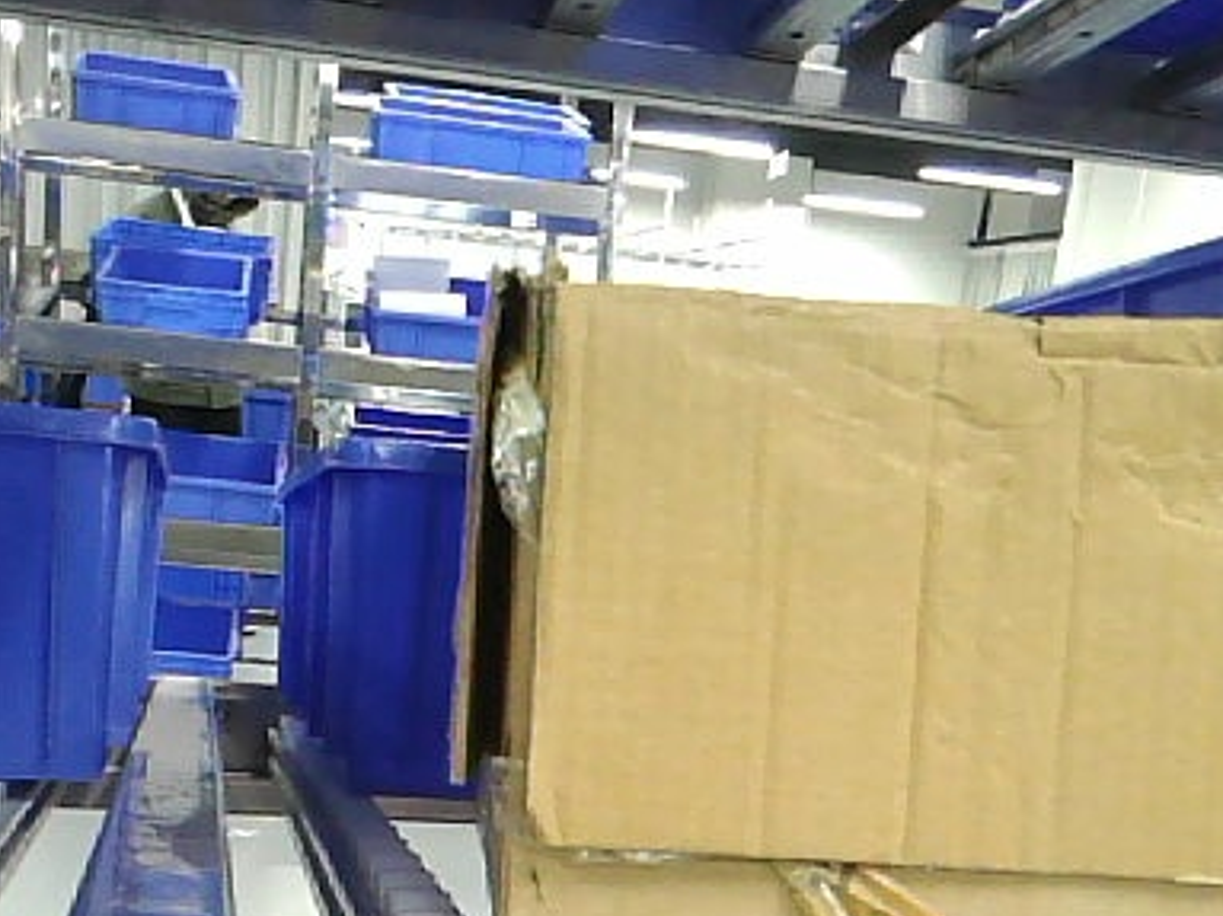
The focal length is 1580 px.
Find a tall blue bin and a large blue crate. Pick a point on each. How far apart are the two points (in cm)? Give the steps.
Tall blue bin: pixel (375, 509), depth ≈ 73.4 cm
Large blue crate: pixel (62, 480), depth ≈ 69.6 cm
Offset in the image plane ≈ 13.5 cm
Depth offset = 73.4 − 69.6 = 3.8 cm
Total distance = √(offset in the image plane² + depth offset²) = √(13.5² + 3.8²) = 14.0 cm
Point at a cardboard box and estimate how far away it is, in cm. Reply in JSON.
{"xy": [1093, 630], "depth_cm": 43.2}
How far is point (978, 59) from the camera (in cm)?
109.5
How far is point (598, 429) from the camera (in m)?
0.42
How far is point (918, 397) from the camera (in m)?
0.43
